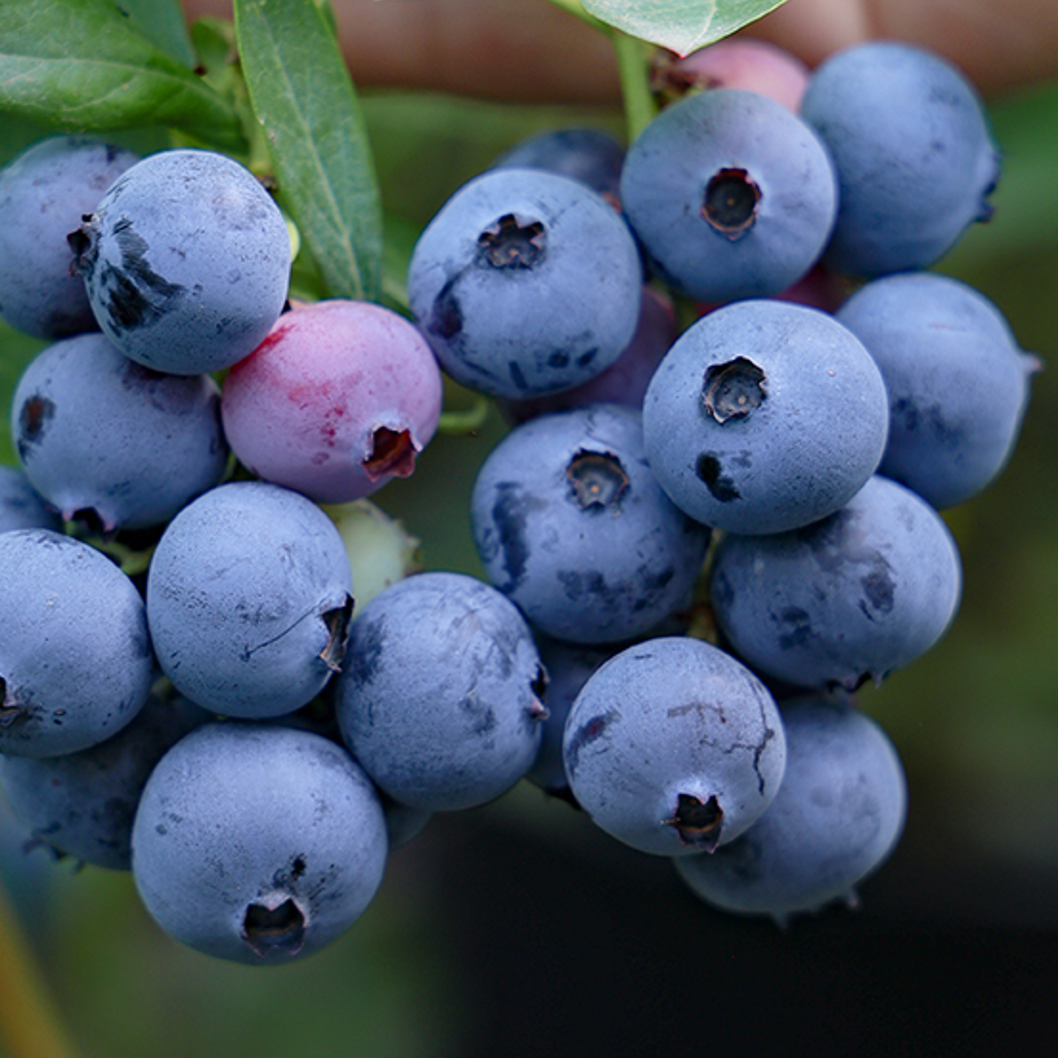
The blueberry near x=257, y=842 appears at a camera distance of 0.15m.
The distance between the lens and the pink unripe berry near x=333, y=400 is 0.15m.
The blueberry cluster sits 0.16m from the camera.
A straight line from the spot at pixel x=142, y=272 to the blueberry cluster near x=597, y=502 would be 0.04m long.
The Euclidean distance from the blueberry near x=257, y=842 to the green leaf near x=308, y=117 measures 0.05m.
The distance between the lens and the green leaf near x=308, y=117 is 0.16m.
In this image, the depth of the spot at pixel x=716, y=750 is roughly 0.15m.
